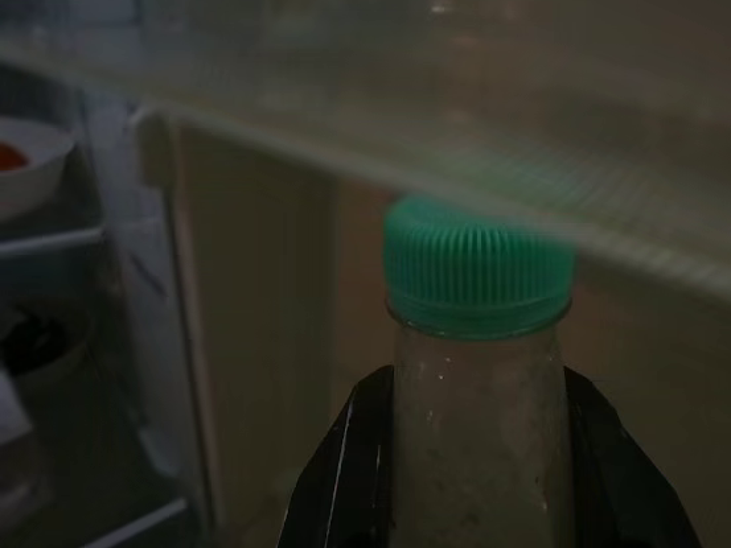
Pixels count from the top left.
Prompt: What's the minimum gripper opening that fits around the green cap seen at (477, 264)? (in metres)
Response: 0.017 metres.

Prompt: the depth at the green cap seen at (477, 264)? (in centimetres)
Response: 6.9 centimetres.

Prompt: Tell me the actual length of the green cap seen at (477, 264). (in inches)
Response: 1.1 inches.

